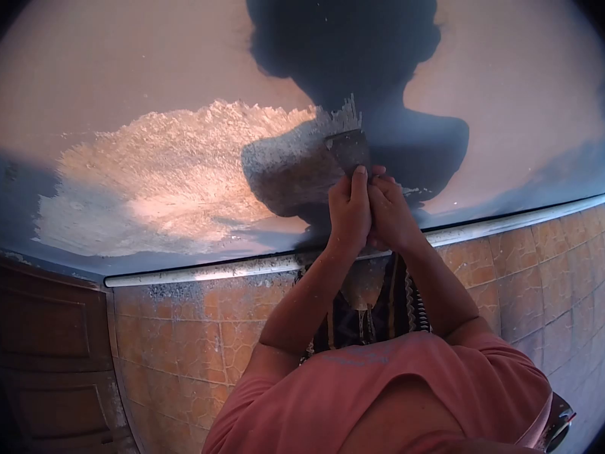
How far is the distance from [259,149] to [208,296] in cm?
82.7

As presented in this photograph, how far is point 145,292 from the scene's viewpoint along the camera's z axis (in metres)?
1.018

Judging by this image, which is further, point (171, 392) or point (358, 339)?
point (171, 392)

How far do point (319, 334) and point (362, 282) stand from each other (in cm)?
32.0

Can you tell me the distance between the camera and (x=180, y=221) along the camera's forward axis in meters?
0.529

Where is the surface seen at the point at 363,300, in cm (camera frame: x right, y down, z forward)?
(22.7, 27.1, 80.8)

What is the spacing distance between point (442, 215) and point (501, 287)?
1.497 ft

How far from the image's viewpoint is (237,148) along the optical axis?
32.2cm

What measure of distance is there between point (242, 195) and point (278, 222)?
0.176 m

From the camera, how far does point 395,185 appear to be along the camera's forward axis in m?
0.300

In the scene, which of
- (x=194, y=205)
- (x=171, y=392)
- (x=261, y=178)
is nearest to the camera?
(x=261, y=178)

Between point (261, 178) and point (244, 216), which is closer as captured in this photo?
point (261, 178)

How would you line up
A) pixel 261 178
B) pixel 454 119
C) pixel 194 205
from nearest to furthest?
pixel 454 119
pixel 261 178
pixel 194 205

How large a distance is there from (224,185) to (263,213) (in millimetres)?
149

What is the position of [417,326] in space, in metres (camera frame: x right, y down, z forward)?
(0.274, 0.234, 0.467)

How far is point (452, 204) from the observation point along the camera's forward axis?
593 millimetres

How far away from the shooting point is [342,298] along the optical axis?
0.641 metres

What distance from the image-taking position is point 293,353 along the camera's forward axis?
33.7 centimetres

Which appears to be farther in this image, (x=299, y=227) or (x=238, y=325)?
(x=238, y=325)

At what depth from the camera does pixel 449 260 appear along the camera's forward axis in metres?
0.762

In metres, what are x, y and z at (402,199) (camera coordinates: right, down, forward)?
(0.134, -0.037, 0.290)

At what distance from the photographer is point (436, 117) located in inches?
10.80

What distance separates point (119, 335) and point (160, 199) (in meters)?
1.181
